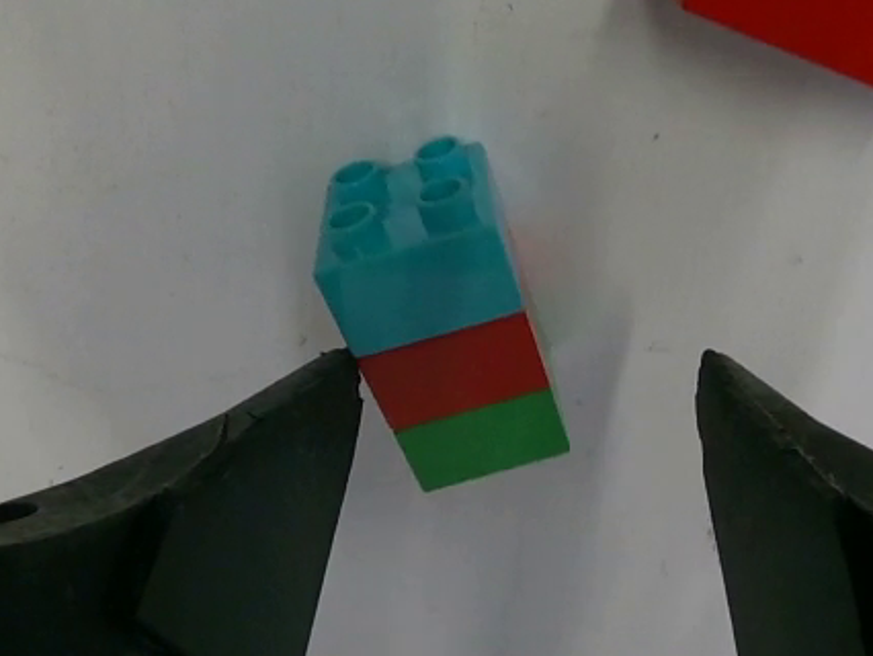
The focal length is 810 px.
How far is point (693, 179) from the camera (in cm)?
16.9
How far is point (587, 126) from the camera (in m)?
0.159
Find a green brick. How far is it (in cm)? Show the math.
Location: (484, 441)
Edges: (411, 462), (561, 420)
Apparent size = sqrt((561 - 411)**2 + (462 - 420)**2) = 156 px
Actual size ~ 3.0 cm
Distance from the camera = focal length * actual size / apparent size = 810 * 3.0 / 156 = 15.6 cm
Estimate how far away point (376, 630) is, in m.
0.243
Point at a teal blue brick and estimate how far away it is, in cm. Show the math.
Location: (417, 263)
Edges: (315, 271), (503, 219)
Apparent size = sqrt((503 - 315)**2 + (271 - 219)**2) = 195 px
Actual size ~ 3.2 cm
Distance from the camera = focal length * actual size / apparent size = 810 * 3.2 / 195 = 13.3 cm
